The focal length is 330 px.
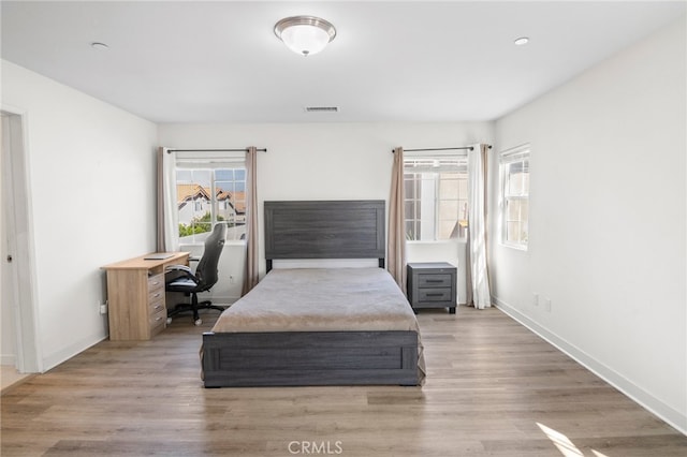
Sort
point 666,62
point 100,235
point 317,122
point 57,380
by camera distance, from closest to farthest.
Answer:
point 666,62 → point 57,380 → point 100,235 → point 317,122

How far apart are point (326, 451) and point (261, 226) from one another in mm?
3097

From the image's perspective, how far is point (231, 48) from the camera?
2318mm

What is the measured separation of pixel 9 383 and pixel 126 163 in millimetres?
2357

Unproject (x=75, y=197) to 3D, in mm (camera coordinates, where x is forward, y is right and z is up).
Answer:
(3121, -2509, 287)

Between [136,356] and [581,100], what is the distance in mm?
4556

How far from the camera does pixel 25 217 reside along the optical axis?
2.67 metres

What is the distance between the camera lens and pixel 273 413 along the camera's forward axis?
7.18 feet

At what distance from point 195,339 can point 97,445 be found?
1.57m

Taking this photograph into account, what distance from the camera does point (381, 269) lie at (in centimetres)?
425

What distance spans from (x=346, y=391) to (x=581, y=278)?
221cm

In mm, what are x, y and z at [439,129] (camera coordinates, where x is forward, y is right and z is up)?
(4473, 1290, 1333)

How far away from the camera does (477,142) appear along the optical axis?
4480 millimetres

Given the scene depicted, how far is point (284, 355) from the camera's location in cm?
250

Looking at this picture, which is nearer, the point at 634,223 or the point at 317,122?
the point at 634,223

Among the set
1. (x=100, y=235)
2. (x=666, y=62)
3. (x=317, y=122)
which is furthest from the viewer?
(x=317, y=122)

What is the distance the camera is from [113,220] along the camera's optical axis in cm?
366

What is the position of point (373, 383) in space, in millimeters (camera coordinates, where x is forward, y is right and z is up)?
(2500, 222, -1164)

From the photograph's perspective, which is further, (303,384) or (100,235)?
(100,235)

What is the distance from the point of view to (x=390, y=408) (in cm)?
223

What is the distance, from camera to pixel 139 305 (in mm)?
3434

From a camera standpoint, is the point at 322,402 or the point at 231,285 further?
the point at 231,285

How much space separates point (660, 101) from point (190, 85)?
3.56 m
